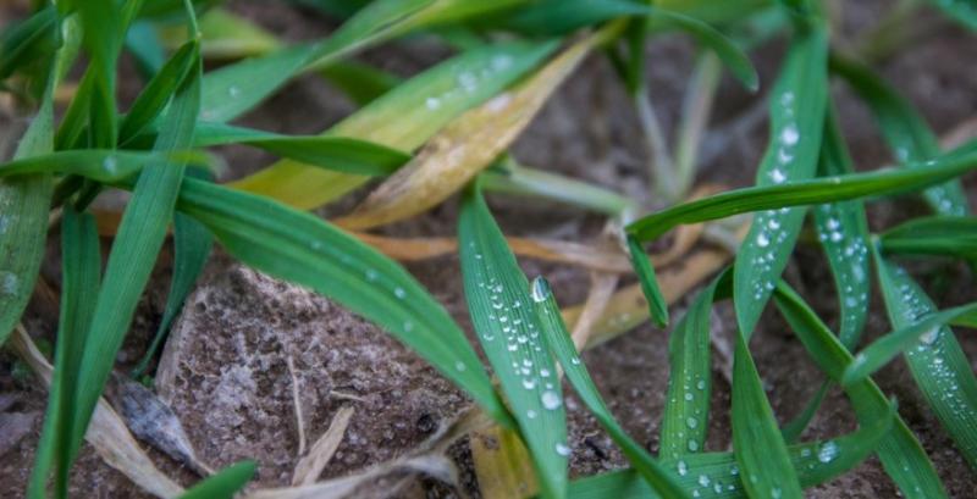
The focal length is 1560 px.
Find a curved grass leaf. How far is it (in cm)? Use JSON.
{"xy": [134, 254], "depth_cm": 27.8}
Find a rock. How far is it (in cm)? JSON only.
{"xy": [259, 377], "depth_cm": 29.7}
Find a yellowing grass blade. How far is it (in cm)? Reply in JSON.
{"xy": [402, 117], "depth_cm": 32.8}
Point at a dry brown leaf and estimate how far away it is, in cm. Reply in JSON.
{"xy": [465, 144], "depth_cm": 33.0}
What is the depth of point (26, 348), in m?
0.291
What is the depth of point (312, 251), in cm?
27.6
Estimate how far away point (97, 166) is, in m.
0.276
